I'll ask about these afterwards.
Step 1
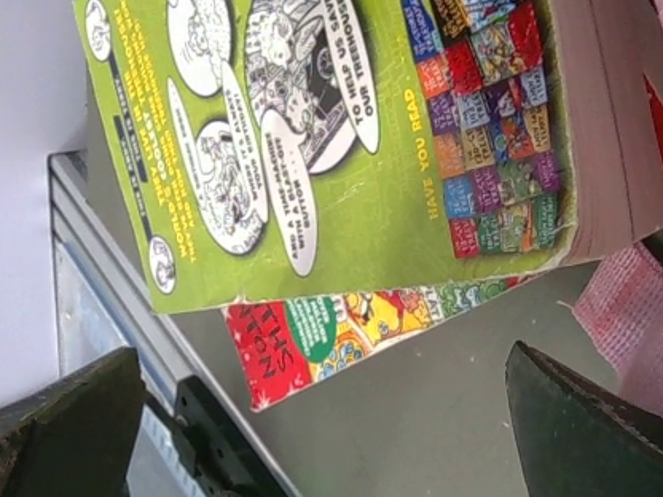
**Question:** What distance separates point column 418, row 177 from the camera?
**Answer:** The scene depth at point column 418, row 177 is 12.6 centimeters.

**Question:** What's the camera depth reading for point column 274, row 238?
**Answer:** Point column 274, row 238 appears at a camera distance of 17.3 centimeters.

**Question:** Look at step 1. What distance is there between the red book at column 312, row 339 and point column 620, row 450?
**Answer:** The real-world distance between the red book at column 312, row 339 and point column 620, row 450 is approximately 13.4 centimeters.

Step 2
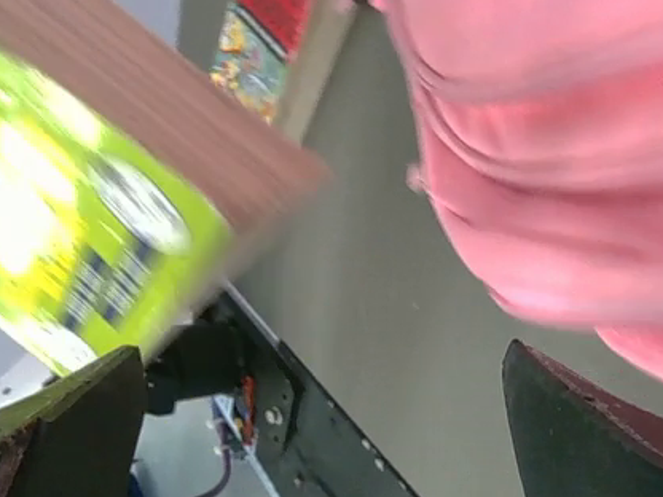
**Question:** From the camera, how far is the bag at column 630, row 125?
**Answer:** Relative to the camera, the bag at column 630, row 125 sits at a depth of 17.2 centimeters.

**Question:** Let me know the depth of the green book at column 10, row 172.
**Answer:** The green book at column 10, row 172 sits 15.0 centimeters from the camera.

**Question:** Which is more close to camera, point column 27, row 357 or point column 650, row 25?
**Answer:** Of point column 27, row 357 and point column 650, row 25, the shallower in depth is point column 650, row 25.

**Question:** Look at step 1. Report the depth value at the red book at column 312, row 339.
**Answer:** The red book at column 312, row 339 has a depth from the camera of 21.4 centimeters.

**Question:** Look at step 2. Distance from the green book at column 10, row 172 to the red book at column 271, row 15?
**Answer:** Straight-line distance, the red book at column 271, row 15 to the green book at column 10, row 172: 31.4 centimeters.

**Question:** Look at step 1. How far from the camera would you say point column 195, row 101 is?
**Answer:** In camera coordinates, point column 195, row 101 has a depth of 19.0 centimeters.

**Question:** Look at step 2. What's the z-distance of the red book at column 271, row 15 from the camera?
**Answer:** Relative to the camera, the red book at column 271, row 15 sits at a depth of 42.9 centimeters.

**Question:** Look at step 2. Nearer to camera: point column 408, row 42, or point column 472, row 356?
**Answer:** Comparing point column 408, row 42 and point column 472, row 356, the smaller distance from the camera belongs to point column 408, row 42.

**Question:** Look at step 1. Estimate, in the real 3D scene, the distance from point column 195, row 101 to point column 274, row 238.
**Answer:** As the crow flies, point column 195, row 101 to point column 274, row 238 is 5.1 centimeters.

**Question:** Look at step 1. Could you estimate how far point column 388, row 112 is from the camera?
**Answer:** From where the picture was taken, point column 388, row 112 is about 12.9 centimeters away.

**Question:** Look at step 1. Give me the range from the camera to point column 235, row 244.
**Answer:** Point column 235, row 244 is at a depth of 19.2 centimeters.

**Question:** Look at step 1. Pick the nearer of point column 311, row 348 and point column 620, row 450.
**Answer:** Looking at point column 311, row 348 and point column 620, row 450, what sits nearer the lens is point column 620, row 450.

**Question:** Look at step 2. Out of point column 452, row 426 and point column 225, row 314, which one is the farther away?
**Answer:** For point column 452, row 426 versus point column 225, row 314, the deeper object is point column 225, row 314.

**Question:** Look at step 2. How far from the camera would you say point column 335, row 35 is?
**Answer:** Point column 335, row 35 is at a depth of 39.6 centimeters.

